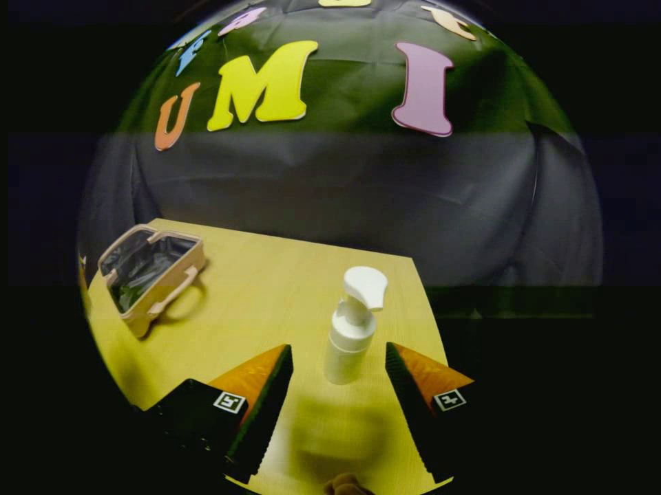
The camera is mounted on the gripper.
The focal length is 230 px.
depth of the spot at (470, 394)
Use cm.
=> Around 6.3 centimeters.
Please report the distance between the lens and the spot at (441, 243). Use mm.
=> Around 674 millimeters.
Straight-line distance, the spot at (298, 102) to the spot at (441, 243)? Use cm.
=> Around 64.9 centimeters.
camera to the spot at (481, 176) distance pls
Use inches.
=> Around 21.2 inches.
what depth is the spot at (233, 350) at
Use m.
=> Around 0.309 meters.
